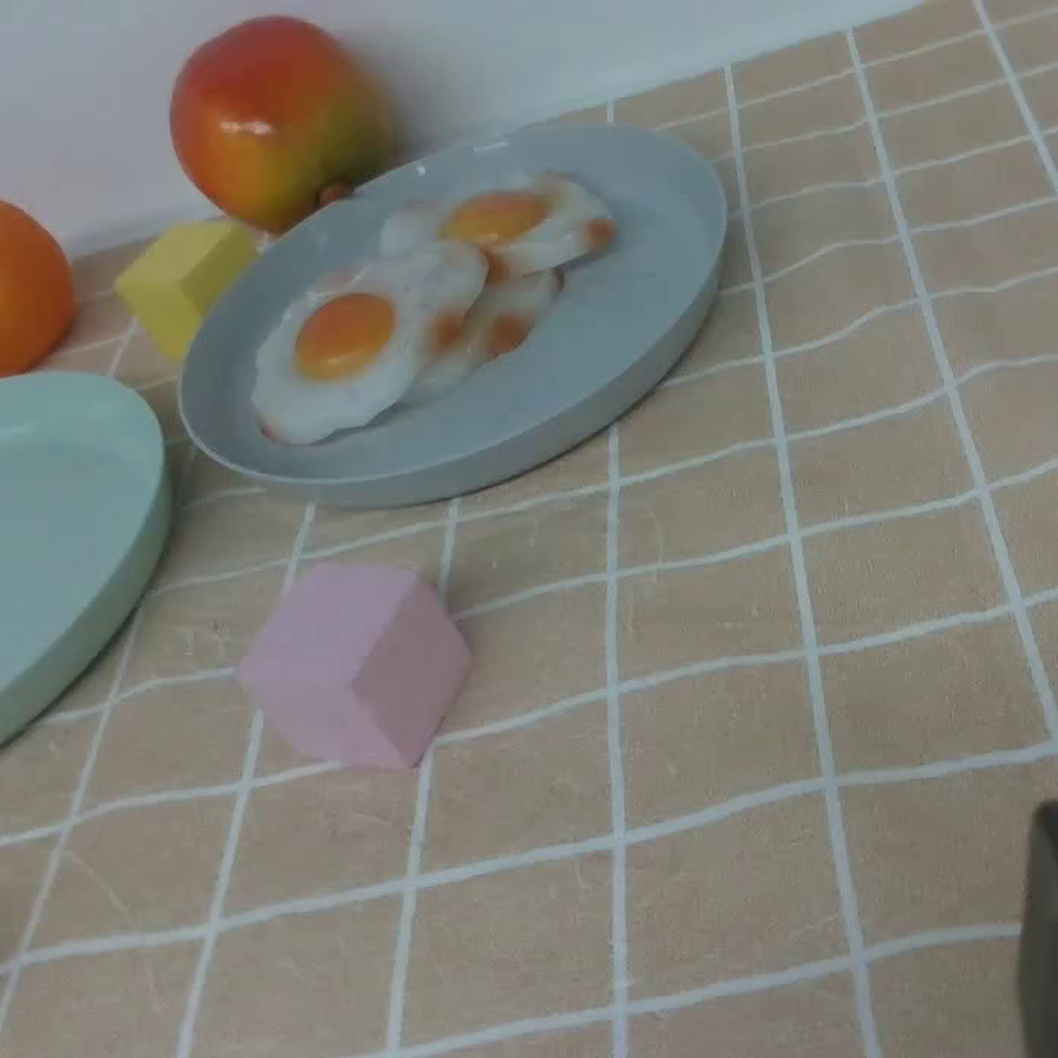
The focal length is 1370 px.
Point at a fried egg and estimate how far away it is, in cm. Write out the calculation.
Position in the image: (375, 324)
Edges: (258, 421), (476, 249)
Size in pixels = √((476 - 258)² + (421 - 249)²) = 278 px
Actual size ≈ 8.8 cm
Distance from the camera = focal length × actual size / size in pixels = 1370 × 8.8 / 278 = 43.4 cm
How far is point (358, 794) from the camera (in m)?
0.33
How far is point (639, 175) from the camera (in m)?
0.48
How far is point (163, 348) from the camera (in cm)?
50.2
